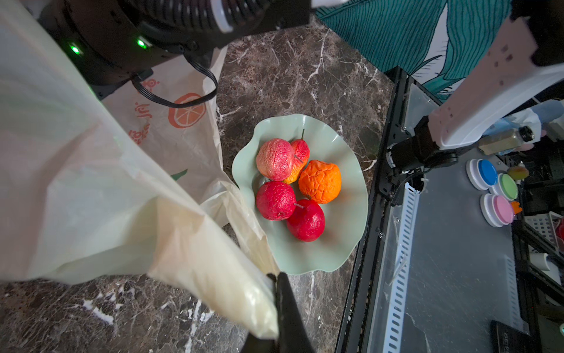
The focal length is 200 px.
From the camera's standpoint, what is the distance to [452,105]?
28.3cm

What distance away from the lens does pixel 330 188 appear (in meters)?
0.30

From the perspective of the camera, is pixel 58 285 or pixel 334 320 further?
pixel 334 320

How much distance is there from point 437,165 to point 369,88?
24.6cm

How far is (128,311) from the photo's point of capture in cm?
23.1

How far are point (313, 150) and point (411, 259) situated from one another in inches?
11.82

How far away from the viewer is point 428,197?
0.48 m

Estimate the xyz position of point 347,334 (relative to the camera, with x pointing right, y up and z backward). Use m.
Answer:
(0.116, -0.248, -0.322)

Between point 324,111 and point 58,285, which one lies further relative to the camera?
point 324,111

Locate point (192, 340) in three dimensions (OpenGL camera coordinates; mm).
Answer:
(-105, -197, -245)

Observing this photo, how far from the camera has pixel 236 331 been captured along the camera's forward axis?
0.26m

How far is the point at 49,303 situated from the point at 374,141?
1.883ft

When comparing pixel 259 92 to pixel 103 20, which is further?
pixel 259 92

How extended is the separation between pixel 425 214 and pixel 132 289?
1.871 ft

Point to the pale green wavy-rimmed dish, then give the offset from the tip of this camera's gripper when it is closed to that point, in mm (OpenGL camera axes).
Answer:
(307,256), offset (44, -63, -187)

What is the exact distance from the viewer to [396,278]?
15.01 inches

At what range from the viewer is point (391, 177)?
1.422ft

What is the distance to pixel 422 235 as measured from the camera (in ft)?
1.44
